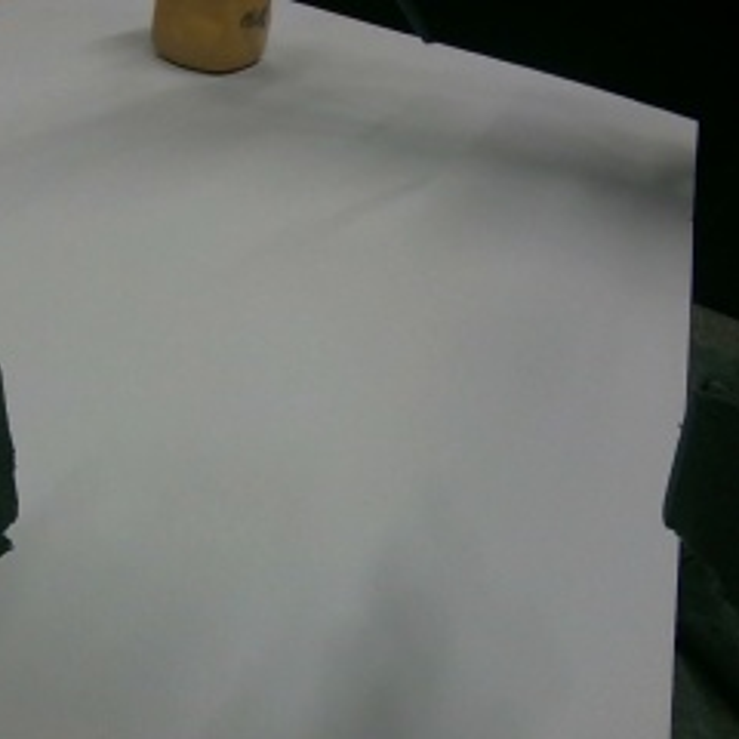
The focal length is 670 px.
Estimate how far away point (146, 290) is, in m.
0.255
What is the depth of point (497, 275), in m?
0.303
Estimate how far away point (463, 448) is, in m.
0.217
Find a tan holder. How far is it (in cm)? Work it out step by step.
Location: (210, 32)
Endpoints: (152, 36), (266, 36)
Apparent size = 266 - 152 = 114 px
True size ~ 7.6 cm
Distance = focal length * true size / apparent size = 670 * 7.6 / 114 = 44.7 cm
